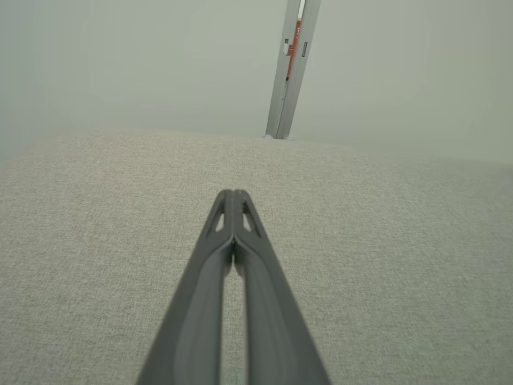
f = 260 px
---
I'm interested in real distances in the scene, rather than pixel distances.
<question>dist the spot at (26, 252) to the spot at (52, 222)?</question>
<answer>3.6 cm.</answer>
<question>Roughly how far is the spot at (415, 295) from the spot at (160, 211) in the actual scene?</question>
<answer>24.2 cm.</answer>
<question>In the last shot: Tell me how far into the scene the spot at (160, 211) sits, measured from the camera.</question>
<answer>26.1 cm.</answer>
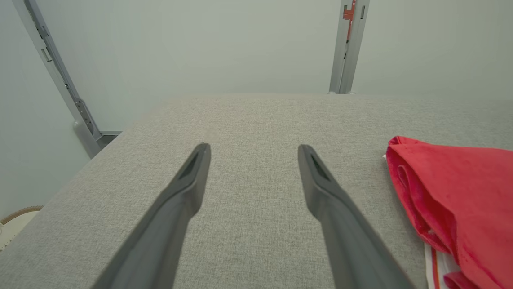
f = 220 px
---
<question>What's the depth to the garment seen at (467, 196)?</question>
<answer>18.5 cm.</answer>
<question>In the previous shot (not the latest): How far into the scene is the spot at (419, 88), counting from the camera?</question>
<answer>77.0 cm.</answer>
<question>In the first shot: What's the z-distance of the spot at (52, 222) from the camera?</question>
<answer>23.1 cm.</answer>
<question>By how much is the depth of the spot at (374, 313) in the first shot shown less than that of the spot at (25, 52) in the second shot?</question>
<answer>28.9 cm.</answer>
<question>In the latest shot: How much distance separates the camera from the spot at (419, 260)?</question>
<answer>17.9 cm.</answer>
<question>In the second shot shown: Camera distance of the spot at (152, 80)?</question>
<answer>78.9 cm.</answer>
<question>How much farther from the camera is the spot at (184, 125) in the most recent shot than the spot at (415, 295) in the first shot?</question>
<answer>13.3 cm.</answer>
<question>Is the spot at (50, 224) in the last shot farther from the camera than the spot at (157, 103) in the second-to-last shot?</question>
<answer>No.</answer>
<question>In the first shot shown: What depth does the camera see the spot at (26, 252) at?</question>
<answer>20.2 cm.</answer>
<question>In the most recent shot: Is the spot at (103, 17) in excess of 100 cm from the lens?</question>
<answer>No.</answer>
